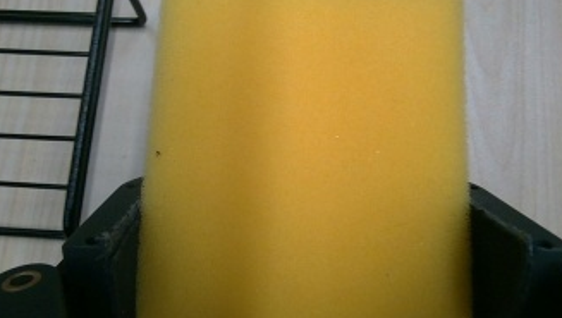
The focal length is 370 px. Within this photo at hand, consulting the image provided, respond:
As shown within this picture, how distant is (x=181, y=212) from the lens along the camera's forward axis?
0.074 metres

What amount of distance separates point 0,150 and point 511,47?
24.9cm

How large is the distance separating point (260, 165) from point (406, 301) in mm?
40

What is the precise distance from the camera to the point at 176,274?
73mm

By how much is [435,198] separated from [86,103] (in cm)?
11.4

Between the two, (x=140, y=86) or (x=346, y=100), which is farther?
(x=140, y=86)

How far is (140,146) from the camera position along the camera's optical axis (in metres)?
0.170

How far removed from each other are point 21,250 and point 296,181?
0.147m

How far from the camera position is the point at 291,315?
7.2cm

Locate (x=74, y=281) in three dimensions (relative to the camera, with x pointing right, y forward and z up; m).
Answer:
(-0.037, 0.064, -0.022)

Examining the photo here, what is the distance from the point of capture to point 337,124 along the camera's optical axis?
77 mm

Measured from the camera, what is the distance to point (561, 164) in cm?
17.4

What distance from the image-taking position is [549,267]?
0.067 metres

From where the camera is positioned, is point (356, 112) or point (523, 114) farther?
point (523, 114)

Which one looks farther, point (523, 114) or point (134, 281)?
point (523, 114)

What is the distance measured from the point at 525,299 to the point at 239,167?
0.192 feet

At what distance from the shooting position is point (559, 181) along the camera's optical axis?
0.172 meters

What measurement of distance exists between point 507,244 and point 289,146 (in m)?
0.046

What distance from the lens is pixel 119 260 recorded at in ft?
0.222

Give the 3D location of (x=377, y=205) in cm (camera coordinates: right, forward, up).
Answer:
(1.9, 7.6, -0.9)

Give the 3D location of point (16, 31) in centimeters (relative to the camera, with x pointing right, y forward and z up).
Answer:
(-13.3, 18.2, 6.4)
